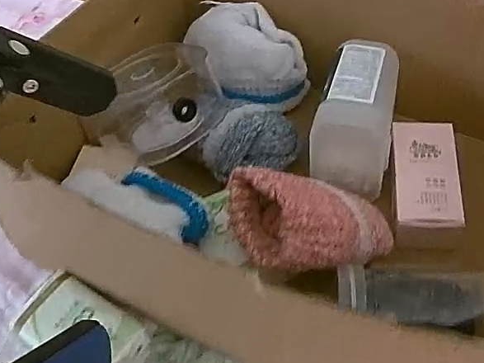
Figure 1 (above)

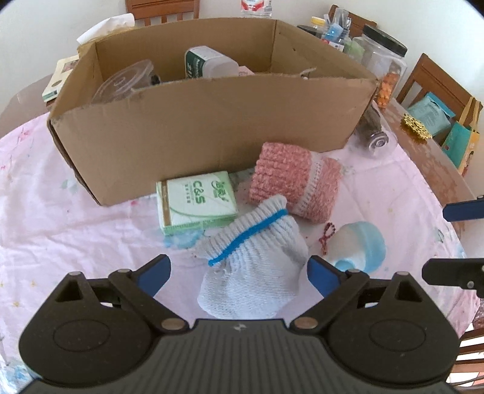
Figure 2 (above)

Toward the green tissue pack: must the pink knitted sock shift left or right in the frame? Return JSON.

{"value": "left"}

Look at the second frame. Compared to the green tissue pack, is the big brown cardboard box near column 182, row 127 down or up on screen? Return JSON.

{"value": "up"}

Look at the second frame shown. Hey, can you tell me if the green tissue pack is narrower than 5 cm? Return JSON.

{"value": false}

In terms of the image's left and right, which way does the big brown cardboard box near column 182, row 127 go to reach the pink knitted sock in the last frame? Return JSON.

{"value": "right"}

